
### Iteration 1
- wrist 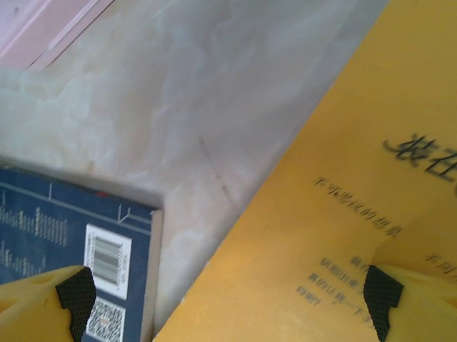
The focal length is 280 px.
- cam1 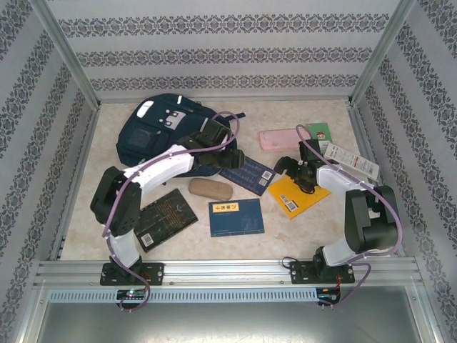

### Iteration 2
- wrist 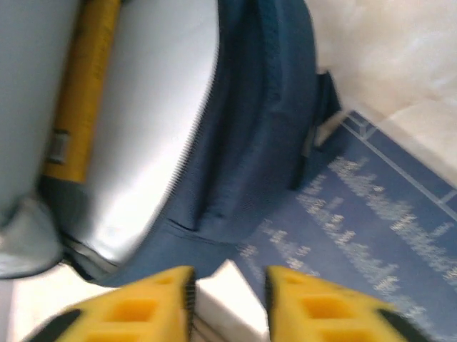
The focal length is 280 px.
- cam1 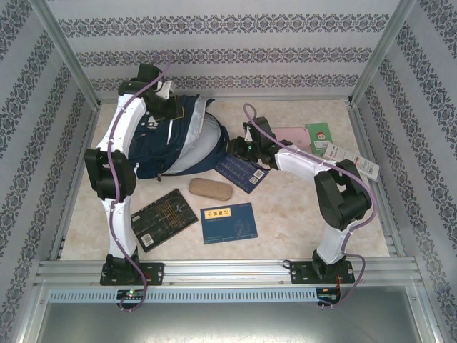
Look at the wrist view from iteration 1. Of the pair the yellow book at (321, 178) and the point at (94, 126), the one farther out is the point at (94, 126).
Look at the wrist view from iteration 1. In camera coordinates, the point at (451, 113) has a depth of 80 mm.
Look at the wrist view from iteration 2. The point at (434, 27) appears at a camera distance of 149 mm.
